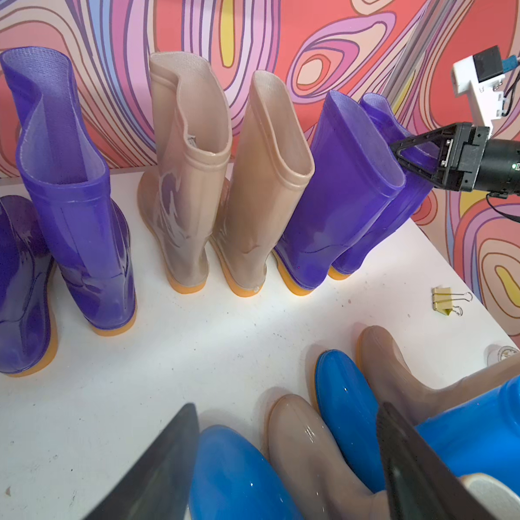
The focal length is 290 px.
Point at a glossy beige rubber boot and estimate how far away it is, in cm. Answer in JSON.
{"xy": [180, 188], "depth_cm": 28.4}
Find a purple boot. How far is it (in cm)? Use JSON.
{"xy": [47, 74], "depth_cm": 22.6}
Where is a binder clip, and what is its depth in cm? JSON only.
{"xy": [443, 297], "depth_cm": 61.2}
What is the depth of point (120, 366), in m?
0.372
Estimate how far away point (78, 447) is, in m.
0.317
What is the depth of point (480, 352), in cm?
57.2
